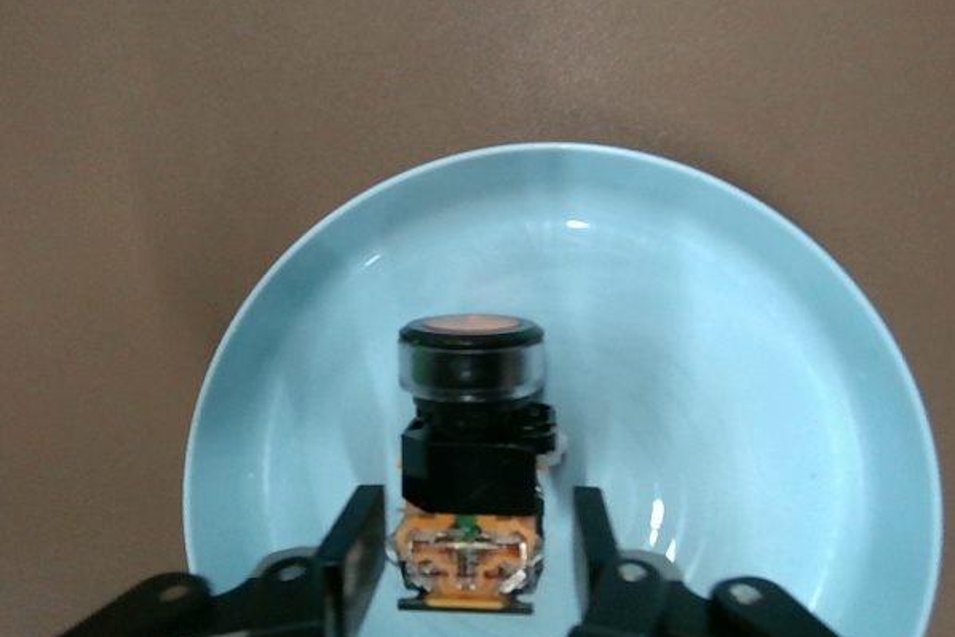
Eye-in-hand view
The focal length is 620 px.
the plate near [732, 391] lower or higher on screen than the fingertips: higher
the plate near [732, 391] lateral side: right
